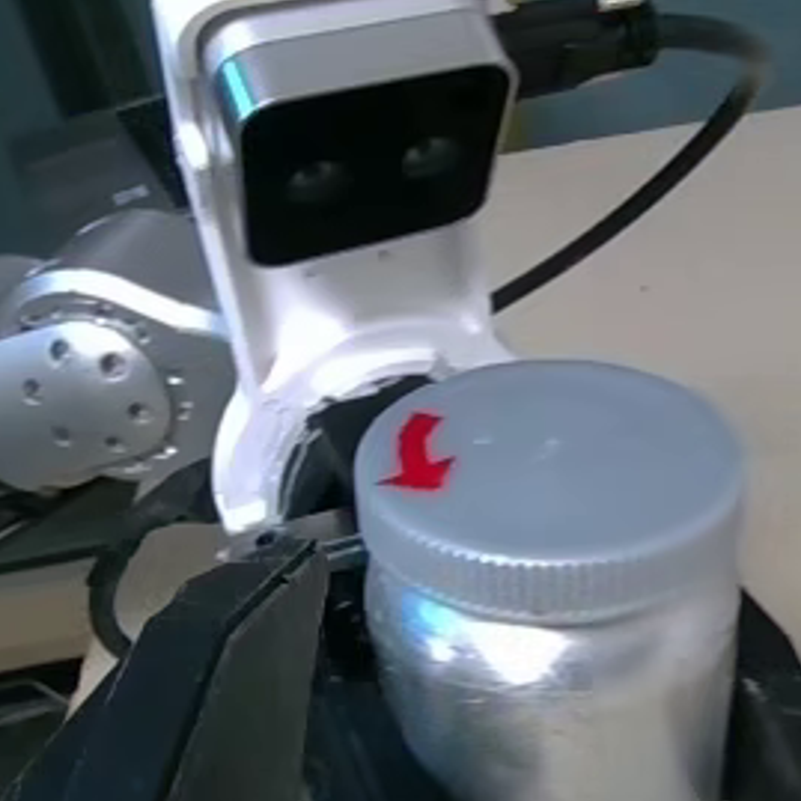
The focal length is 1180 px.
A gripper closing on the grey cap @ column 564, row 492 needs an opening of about 4.8 cm.
